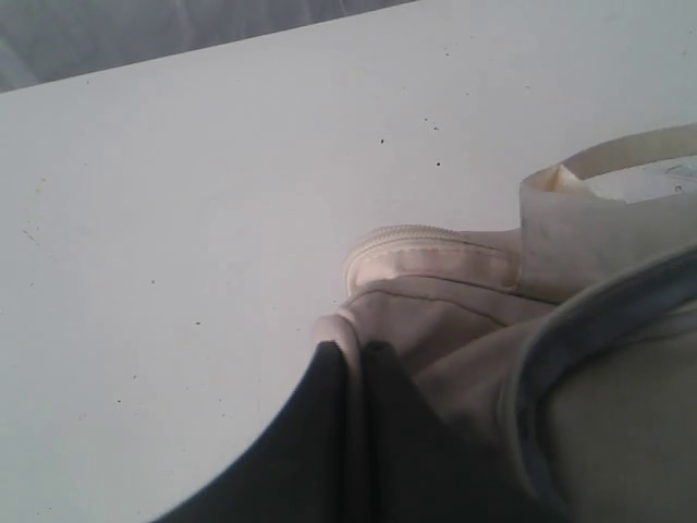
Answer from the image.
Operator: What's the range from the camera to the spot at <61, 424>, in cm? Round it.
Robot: That's 32 centimeters.
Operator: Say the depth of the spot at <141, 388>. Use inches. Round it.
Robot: Looks like 13 inches.
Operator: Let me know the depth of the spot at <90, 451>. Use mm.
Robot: It's about 311 millimeters away.
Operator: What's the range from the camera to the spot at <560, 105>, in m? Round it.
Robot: I'd estimate 0.42 meters.
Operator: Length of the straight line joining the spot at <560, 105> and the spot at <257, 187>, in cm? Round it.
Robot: The distance is about 24 centimeters.
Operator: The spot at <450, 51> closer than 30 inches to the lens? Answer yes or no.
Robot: yes
